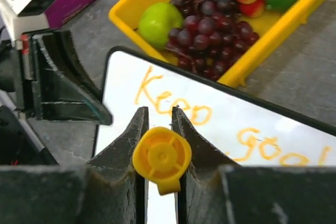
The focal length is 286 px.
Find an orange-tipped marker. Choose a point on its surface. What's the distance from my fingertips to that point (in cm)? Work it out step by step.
Where the fingertips would meet: pixel (160, 115), depth: about 14.9 cm
Orange-tipped marker: pixel (161, 157), depth: about 7.9 cm
Forward = object depth - fingertip depth = 7.9 - 14.9 = -7.0 cm
Right of the fingertips: about 0.1 cm
Down from the fingertips: about 0.3 cm
Distance = sqrt(forward^2 + right^2 + down^2) = sqrt((-7.0)^2 + 0.1^2 + 0.3^2) = 7.0 cm
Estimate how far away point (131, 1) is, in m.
0.478
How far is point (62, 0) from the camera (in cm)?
55.6
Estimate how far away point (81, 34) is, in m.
0.571
